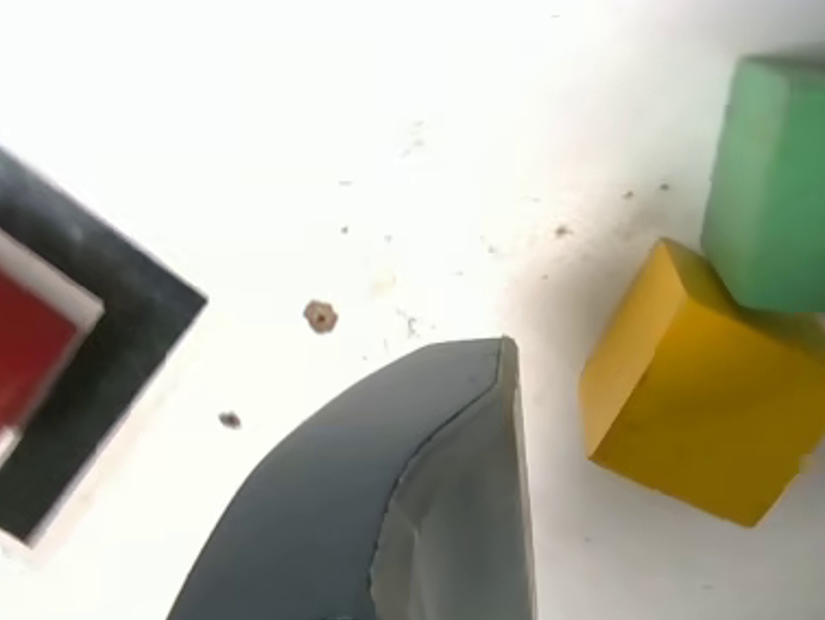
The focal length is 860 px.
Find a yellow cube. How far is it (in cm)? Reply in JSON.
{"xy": [706, 394], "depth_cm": 16.9}
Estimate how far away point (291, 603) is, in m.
0.077
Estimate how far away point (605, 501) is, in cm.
22.9
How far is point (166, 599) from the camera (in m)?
0.248
